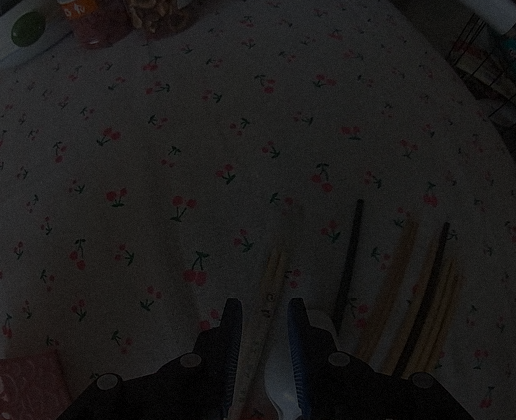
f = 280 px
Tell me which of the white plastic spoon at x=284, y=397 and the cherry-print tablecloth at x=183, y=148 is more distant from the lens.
The cherry-print tablecloth
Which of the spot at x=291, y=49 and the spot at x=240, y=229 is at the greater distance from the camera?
The spot at x=291, y=49
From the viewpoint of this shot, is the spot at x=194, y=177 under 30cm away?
Yes
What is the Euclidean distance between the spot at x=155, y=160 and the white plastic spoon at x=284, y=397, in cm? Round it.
15cm
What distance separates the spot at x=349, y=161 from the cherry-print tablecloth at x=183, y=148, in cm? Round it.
10cm
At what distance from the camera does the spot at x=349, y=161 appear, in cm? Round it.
16cm
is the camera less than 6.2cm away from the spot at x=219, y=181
No
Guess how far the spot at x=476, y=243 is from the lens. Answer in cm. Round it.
15cm
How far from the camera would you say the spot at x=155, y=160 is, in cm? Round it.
16cm
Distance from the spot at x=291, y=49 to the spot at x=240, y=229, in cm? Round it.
15cm
